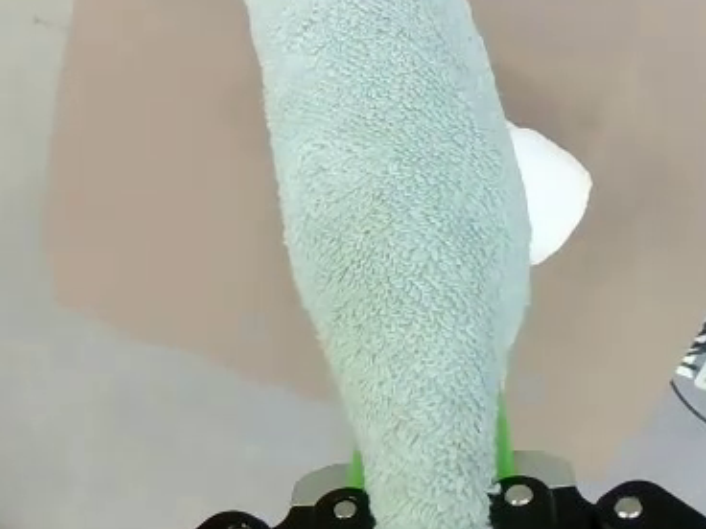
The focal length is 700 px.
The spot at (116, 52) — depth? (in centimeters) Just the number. 48.7
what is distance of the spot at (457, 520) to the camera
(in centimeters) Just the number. 10.2
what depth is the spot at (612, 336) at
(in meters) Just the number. 0.595
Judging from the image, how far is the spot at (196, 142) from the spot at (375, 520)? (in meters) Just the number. 0.448
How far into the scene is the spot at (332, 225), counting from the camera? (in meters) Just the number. 0.121
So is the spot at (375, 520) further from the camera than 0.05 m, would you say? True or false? true
